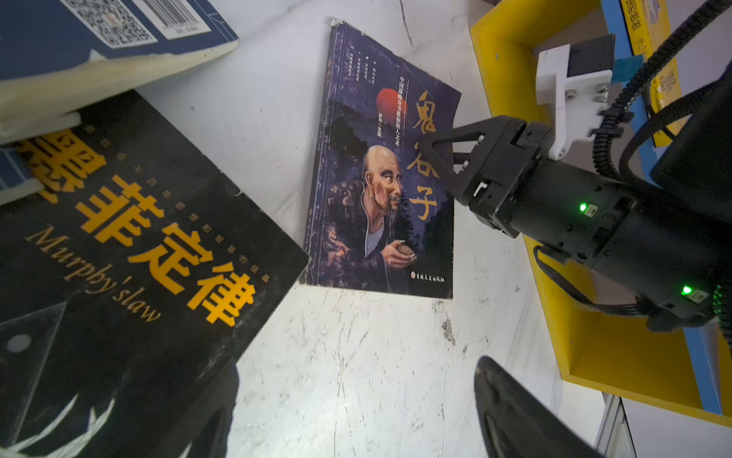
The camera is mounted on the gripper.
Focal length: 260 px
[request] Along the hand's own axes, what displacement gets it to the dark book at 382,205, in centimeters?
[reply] 2.2 cm to the right, then 0.3 cm up, then 14.4 cm forward
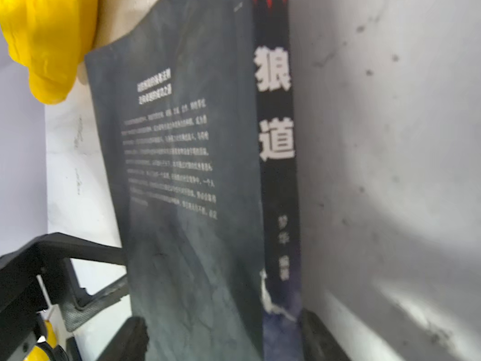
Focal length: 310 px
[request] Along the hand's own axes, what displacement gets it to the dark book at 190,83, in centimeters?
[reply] 0.8 cm to the left, then 6.0 cm up, then 4.5 cm forward
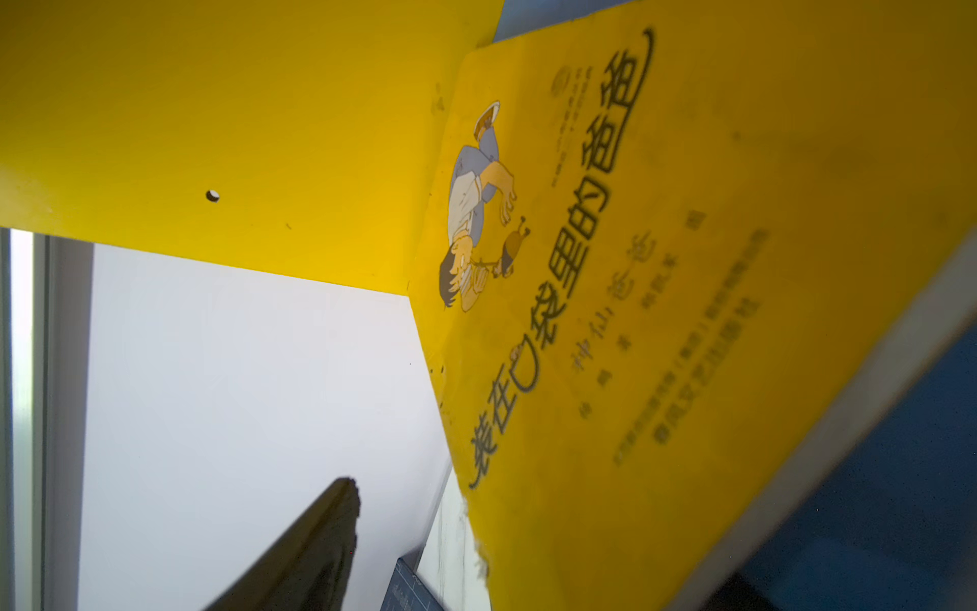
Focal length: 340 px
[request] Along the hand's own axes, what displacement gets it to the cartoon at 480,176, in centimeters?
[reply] 0.1 cm to the right, then 6.1 cm up, then 11.0 cm forward
